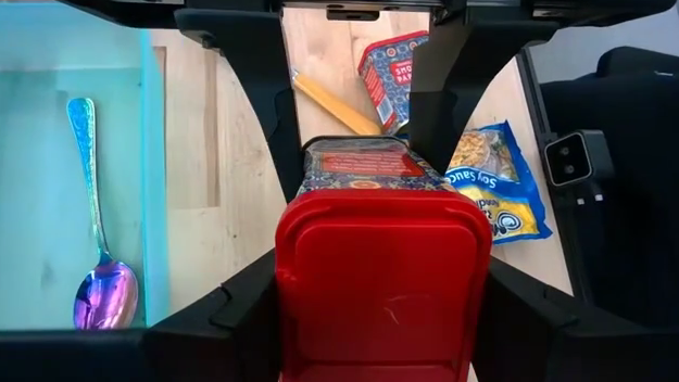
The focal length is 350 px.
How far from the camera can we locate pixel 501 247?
329 mm

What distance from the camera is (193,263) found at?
0.927 ft

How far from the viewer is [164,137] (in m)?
0.304

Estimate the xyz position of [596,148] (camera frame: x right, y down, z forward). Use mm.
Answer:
(231, -39, 313)

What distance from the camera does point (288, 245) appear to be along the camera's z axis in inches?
2.86

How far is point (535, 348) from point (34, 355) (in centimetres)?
7.4

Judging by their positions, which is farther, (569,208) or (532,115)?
(532,115)

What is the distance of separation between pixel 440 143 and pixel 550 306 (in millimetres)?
72

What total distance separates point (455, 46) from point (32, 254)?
0.325 meters

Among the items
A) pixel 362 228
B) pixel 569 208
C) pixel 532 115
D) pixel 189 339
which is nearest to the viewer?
pixel 189 339

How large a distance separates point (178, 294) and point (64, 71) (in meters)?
0.218

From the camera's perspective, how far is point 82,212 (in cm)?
27.8

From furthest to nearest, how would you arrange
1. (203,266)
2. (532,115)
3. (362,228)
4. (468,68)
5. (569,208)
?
(532,115) > (569,208) > (203,266) > (468,68) > (362,228)

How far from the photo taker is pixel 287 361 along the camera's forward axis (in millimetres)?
82

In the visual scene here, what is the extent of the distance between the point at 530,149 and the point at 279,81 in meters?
0.333

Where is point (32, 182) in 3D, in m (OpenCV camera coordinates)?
(-0.244, -0.006, 0.277)

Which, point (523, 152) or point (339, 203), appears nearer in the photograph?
point (339, 203)

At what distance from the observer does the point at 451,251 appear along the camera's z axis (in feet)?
0.242

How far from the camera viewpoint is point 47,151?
285 mm

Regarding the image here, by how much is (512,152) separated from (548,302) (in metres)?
0.304

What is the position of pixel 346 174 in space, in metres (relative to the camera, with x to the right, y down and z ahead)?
(0.002, -0.004, 0.089)

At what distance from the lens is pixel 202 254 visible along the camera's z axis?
285 millimetres

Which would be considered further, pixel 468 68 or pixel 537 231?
pixel 537 231
